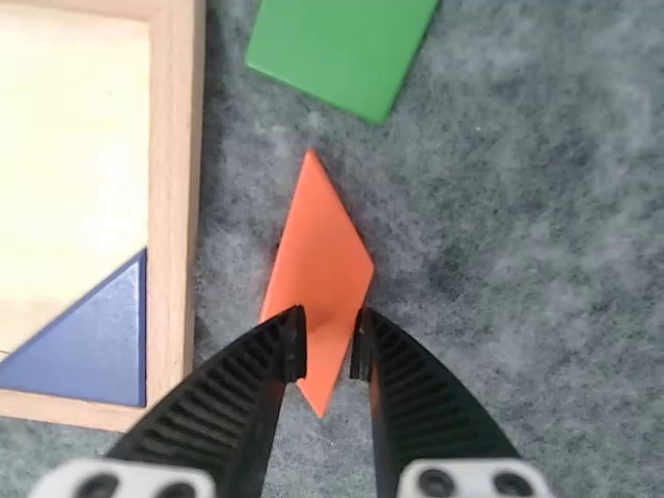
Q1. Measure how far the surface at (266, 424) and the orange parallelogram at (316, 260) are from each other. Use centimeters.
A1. Looks like 4.5 cm.

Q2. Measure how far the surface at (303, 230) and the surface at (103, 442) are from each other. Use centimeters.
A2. Looks like 10.2 cm.

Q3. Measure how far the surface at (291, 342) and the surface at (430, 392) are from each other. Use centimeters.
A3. Looks like 3.5 cm.

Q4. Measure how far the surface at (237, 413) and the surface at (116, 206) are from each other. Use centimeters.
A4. Looks like 6.9 cm.

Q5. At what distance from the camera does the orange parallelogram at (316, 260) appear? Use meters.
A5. Depth: 0.126 m.

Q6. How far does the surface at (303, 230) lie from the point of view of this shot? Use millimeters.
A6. Looks like 124 mm.

